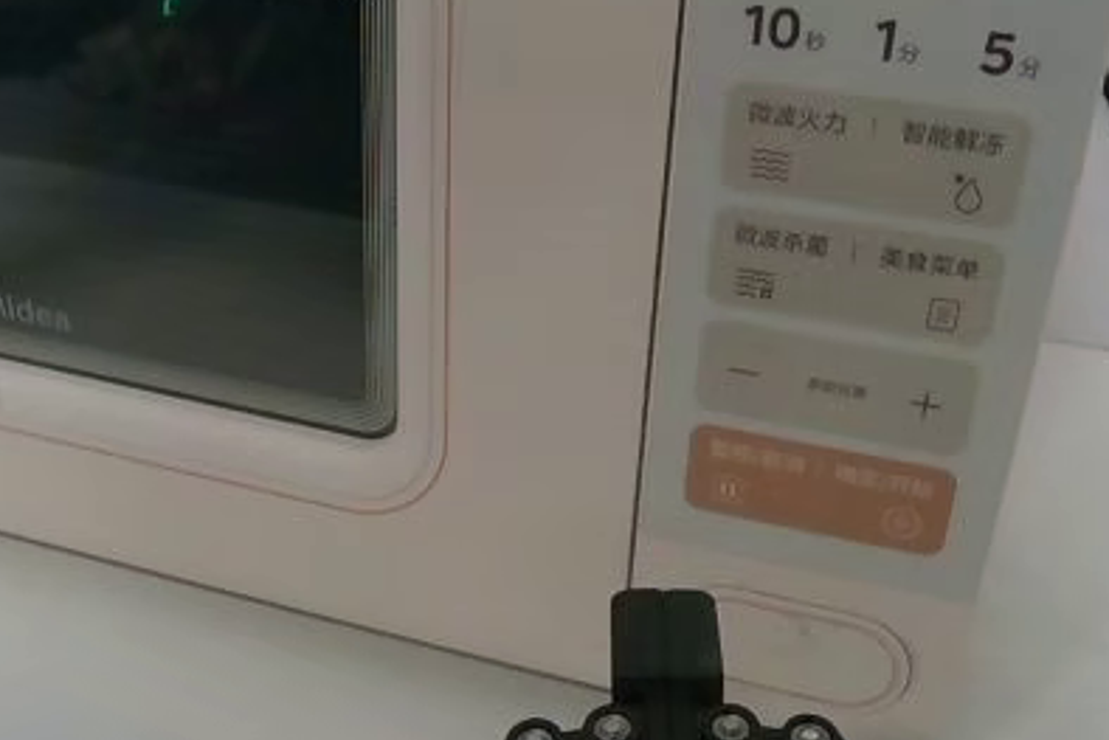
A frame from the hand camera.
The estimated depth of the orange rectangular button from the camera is 25.2 cm.
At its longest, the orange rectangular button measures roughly 5.8 cm.
